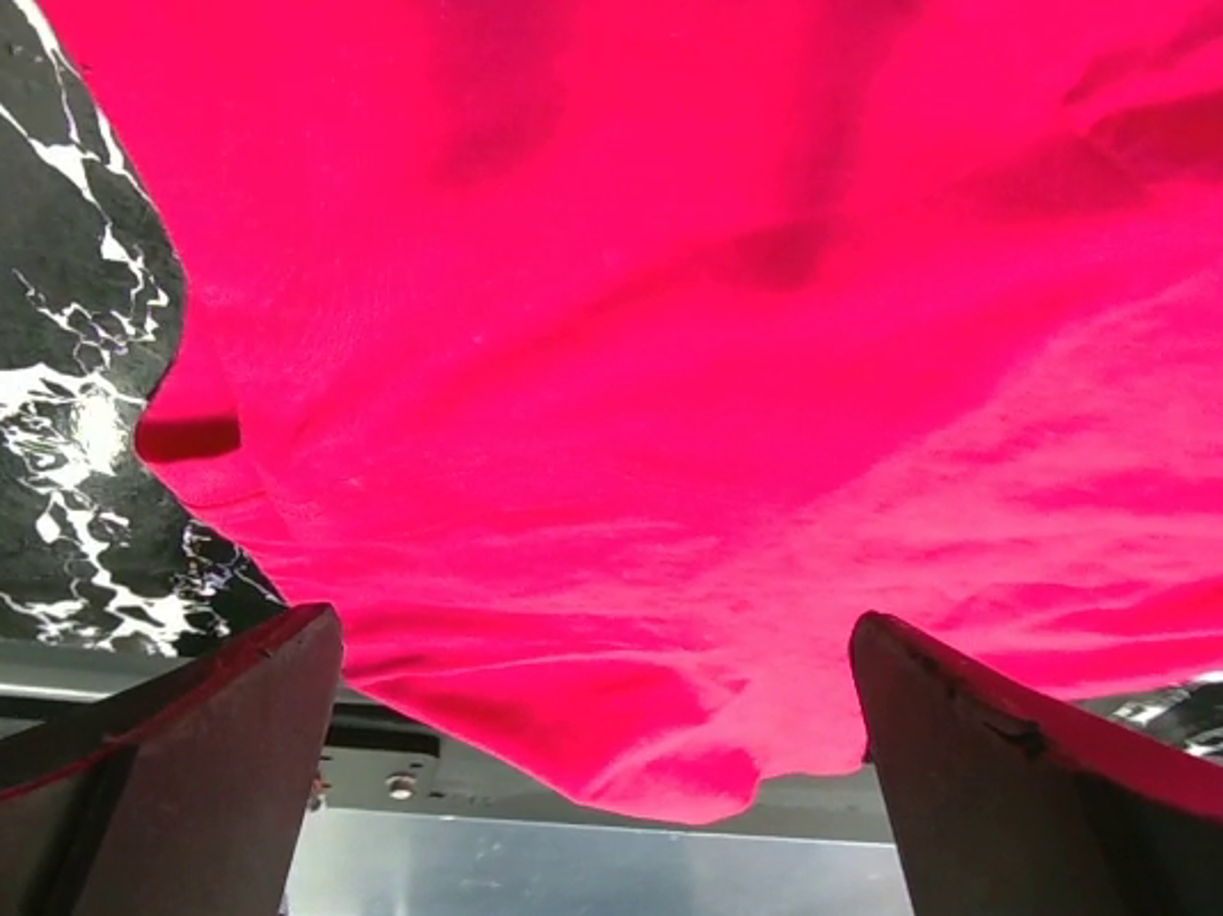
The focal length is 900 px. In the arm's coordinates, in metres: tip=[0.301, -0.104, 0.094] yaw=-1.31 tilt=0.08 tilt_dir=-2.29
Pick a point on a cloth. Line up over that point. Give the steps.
Cloth: at (667, 314)
Going straight down, the gripper lands at: (586, 324)
Offset right in the picture: about 0.018 m
Offset up in the picture: about 0.005 m
Picture right, in the arm's axes = (cos(yaw), sin(yaw)) = (cos(-1.31), sin(-1.31)) = (0.258, -0.966)
Picture up, in the arm's axes = (-sin(yaw), cos(yaw)) = (0.966, 0.258)
Move = offset right * picture right + offset up * picture up = 0.018 * (0.258, -0.966) + 0.005 * (0.966, 0.258) = (0.009, -0.016) m
Target = tip + move = (0.301, -0.104) + (0.009, -0.016) = (0.310, -0.120) m
Length of the move = sqrt(0.009^2 + (-0.016)^2) = 0.018 m
Lined up before moving (within 0.02 m)? 0.018 < 0.02, so yes
